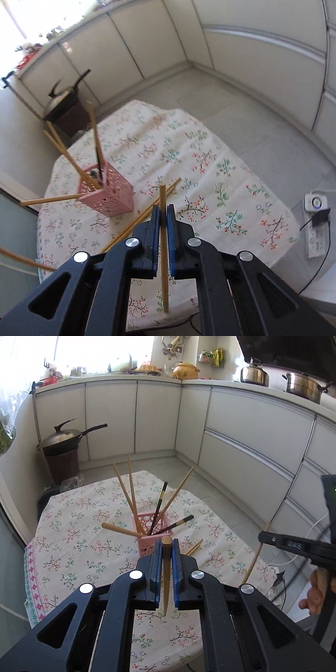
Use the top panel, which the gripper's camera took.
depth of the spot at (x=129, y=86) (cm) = 119.0
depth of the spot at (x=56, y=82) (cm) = 89.2
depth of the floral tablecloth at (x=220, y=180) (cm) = 30.3
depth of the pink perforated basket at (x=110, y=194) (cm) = 27.4
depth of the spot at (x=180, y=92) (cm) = 104.4
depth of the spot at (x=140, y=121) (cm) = 49.4
